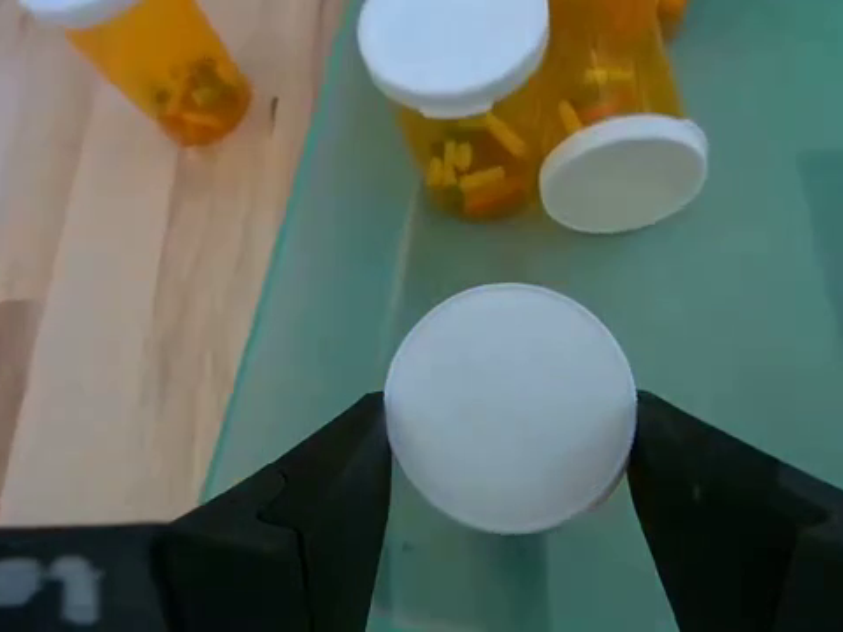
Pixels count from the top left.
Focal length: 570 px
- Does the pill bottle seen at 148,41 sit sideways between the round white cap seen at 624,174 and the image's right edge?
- No.
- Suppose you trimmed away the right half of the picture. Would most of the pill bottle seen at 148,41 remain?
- Yes.
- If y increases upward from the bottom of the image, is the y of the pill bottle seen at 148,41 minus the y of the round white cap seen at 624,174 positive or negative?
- Positive.
